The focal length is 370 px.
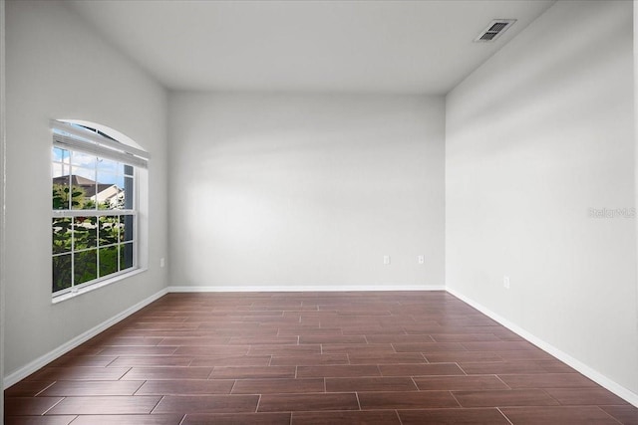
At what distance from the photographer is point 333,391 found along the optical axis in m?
2.26

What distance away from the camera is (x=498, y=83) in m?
3.69

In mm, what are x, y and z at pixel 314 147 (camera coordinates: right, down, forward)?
(-62, -892, 5047)

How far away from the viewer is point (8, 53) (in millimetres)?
2336

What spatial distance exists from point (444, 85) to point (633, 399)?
3767 millimetres

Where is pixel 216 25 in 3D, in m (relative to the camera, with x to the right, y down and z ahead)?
(-0.90, -1.64, 3.21)

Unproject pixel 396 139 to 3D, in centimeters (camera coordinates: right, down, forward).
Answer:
(107, -101, 510)

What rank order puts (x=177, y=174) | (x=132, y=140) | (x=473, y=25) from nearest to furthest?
(x=473, y=25) < (x=132, y=140) < (x=177, y=174)

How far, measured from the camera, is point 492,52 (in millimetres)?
3756

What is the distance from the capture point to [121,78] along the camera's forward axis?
370 cm

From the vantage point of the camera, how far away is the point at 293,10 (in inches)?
117

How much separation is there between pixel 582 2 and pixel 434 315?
9.71 feet

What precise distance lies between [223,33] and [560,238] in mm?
3323

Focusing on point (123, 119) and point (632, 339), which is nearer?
point (632, 339)

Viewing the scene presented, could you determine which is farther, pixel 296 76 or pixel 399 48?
pixel 296 76

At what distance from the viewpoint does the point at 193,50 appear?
12.1 ft

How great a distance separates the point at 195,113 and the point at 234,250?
193cm

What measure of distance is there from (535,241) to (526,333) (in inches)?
32.3

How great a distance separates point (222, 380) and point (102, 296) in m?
1.72

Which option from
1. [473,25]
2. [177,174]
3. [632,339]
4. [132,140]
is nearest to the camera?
[632,339]

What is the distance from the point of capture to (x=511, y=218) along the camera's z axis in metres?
3.45

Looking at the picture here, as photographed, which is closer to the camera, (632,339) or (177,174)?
(632,339)

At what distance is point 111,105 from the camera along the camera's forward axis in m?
3.51
